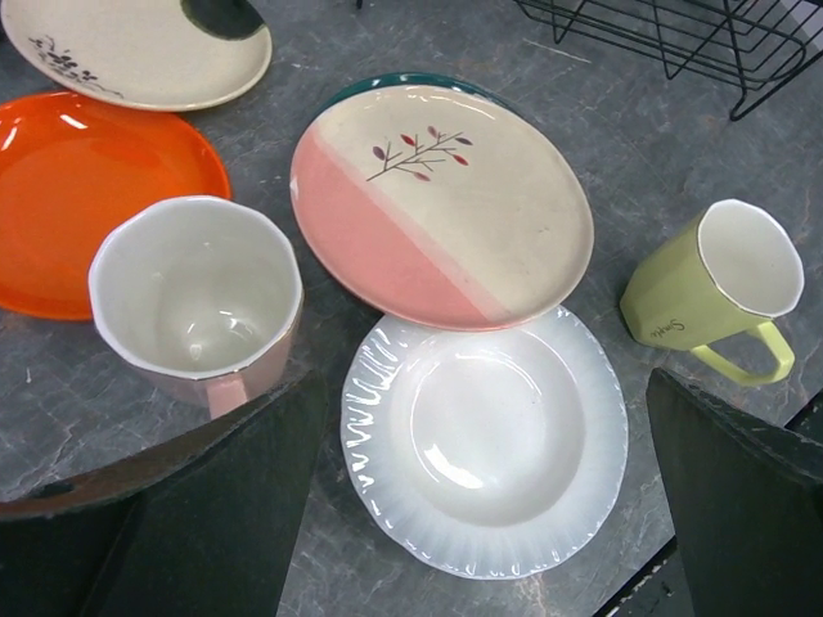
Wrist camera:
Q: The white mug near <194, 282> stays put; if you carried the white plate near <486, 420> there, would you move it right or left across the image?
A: left
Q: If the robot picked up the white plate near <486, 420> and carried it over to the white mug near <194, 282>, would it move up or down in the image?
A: up
